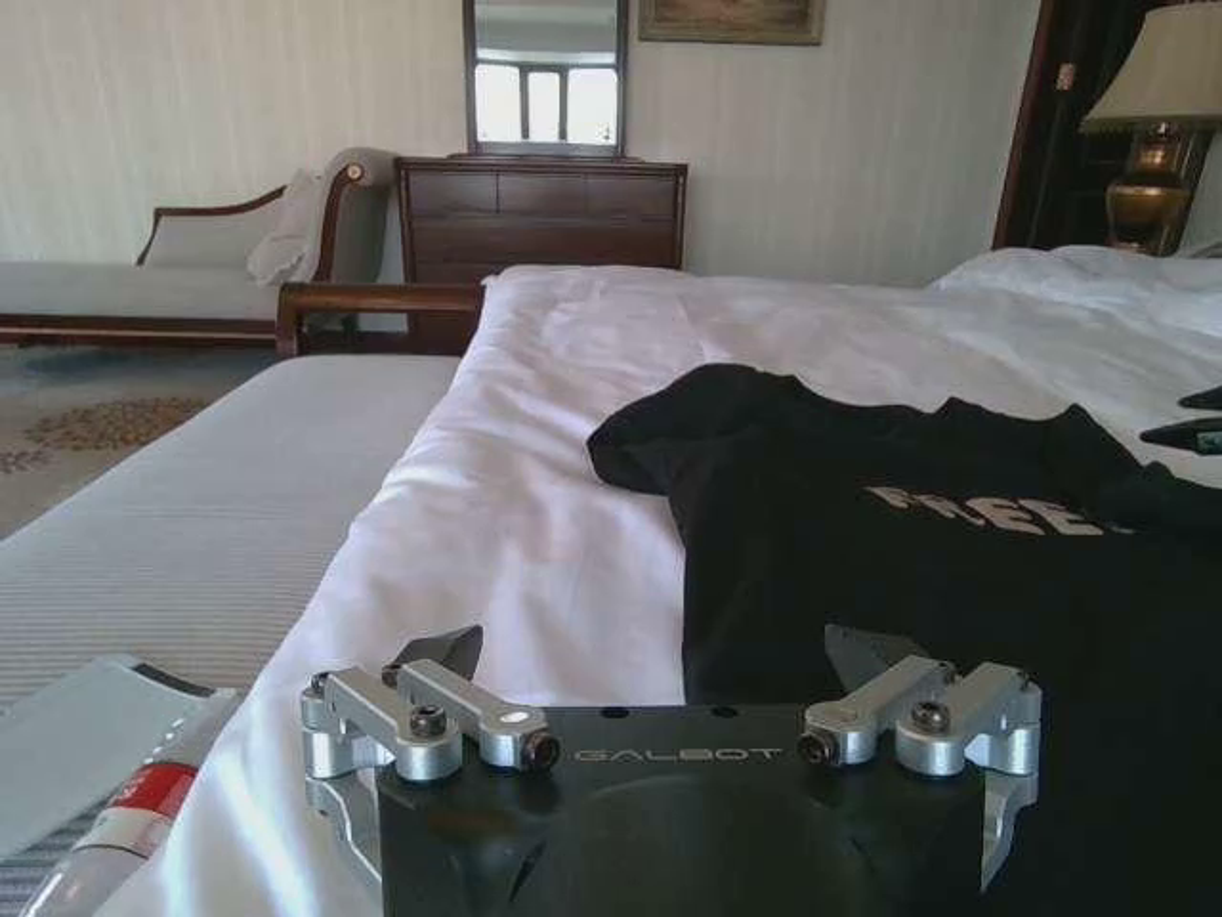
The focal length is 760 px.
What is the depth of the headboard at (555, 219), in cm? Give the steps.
Real size ~ 113.1 cm
Opposite edges: (401, 219), (682, 219)
Size in pixels = 682 - 401 = 281 px
Distance = focal length * real size / size in pixels = 760 * 113.1 / 281 = 305.9 cm
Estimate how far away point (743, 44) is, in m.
3.270
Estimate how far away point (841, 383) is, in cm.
82.3
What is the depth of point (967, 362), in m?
0.935
